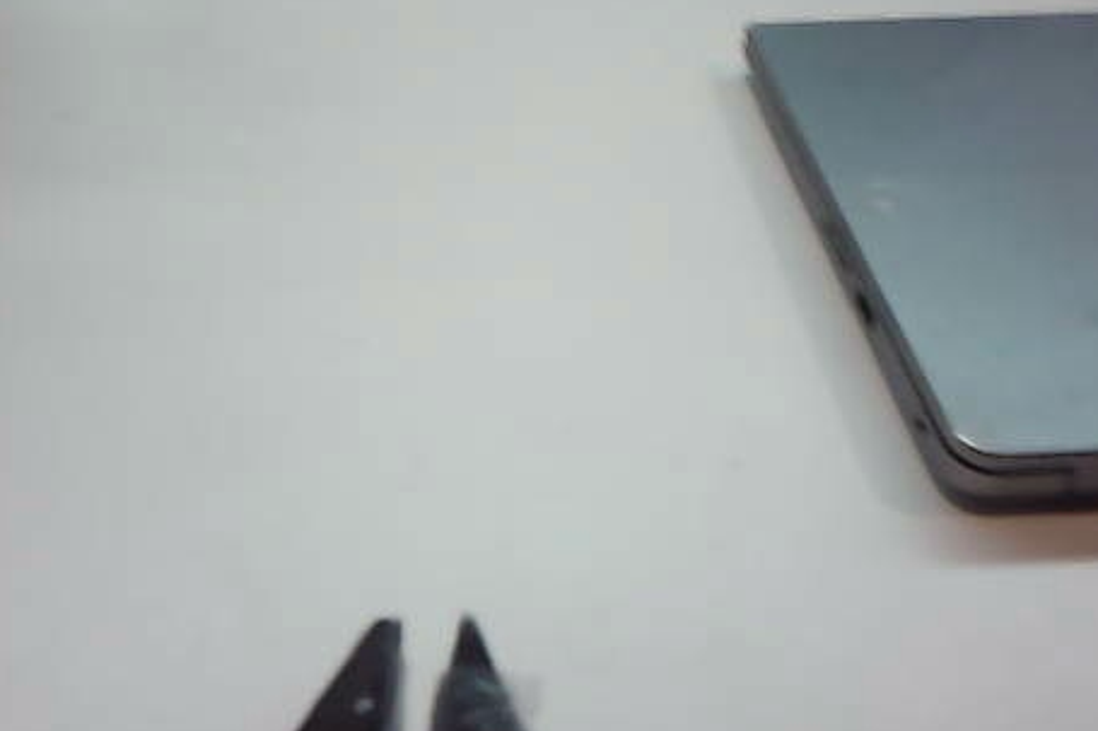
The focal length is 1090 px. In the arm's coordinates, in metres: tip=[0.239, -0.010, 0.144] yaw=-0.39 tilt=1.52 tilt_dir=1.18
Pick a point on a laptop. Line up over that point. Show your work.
Laptop: pixel (1046, 249)
Spot straight below the gripper: below the picture
Gap right in the picture ≈ 0.151 m
Gap up in the picture ≈ 0.205 m
Picture right, in the arm's axes = (cos(yaw), sin(yaw)) = (cos(-0.39), sin(-0.39)) = (0.925, -0.380)
Picture up, in the arm's axes = (-sin(yaw), cos(yaw)) = (0.380, 0.925)
Move = gap right × picture right + gap up × picture up = 0.151 × (0.925, -0.380) + 0.205 × (0.380, 0.925) = (0.218, 0.132) m
Target = tip + move = (0.239, -0.010) + (0.218, 0.132) = (0.457, 0.122) m
Length of the move = √(0.218² + 0.132²) = 0.255 m
Lined up before moving (within 0.02 m)? 0.255 ≥ 0.02, so no
